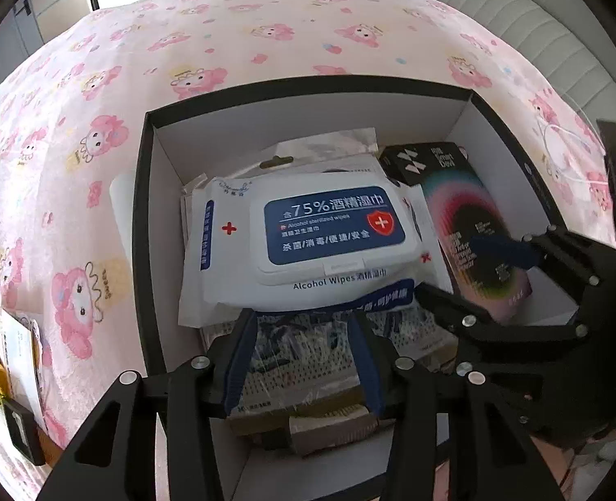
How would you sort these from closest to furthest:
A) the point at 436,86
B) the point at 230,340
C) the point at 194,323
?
the point at 230,340 → the point at 194,323 → the point at 436,86

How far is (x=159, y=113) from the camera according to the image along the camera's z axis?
12.6cm

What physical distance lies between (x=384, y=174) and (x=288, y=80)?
4.31 inches

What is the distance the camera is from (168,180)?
0.514 ft

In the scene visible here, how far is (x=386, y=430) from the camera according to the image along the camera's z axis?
0.124 metres

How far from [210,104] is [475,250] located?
0.213 meters

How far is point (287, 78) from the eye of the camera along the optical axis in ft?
0.465

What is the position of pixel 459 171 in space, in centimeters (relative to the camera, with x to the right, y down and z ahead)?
(15.3, -7.9, 21.1)

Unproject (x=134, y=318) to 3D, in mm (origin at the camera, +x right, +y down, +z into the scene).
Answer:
(-138, 54, 160)

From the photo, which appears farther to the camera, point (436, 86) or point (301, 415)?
point (436, 86)

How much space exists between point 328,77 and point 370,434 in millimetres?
238

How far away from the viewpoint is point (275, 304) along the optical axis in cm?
12.3

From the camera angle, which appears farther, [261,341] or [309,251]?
[261,341]

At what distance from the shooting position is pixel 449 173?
20.7 centimetres

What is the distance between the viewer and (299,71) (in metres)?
0.280

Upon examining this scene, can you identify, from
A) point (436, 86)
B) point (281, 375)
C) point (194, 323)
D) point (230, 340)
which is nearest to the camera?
point (230, 340)

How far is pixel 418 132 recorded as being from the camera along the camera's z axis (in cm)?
22.3

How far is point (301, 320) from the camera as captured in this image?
0.154 metres

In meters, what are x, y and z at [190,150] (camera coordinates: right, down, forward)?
(-0.089, -0.077, 0.165)

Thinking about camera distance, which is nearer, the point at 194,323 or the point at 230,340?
the point at 230,340

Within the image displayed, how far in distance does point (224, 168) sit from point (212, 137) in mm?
33

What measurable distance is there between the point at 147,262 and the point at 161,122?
101mm

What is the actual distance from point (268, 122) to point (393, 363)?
0.174 meters
